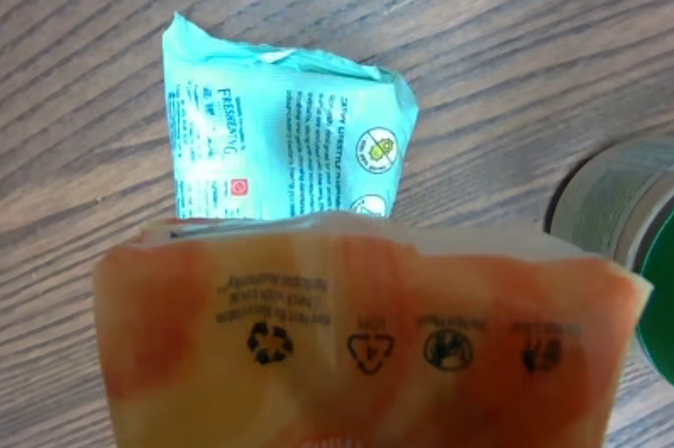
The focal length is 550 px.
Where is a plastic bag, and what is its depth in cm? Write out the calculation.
Pixel: (361, 364)
Endpoints: (106, 384), (616, 381)
Apparent size = √((616 − 106)² + (384 − 381)²) = 510 px
Actual size ≈ 5.9 cm
Depth = focal length × actual size ÷ apparent size = 550 × 5.9 ÷ 510 = 6.4 cm
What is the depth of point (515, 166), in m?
0.190
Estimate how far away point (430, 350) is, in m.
0.064
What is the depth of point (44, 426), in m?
0.215
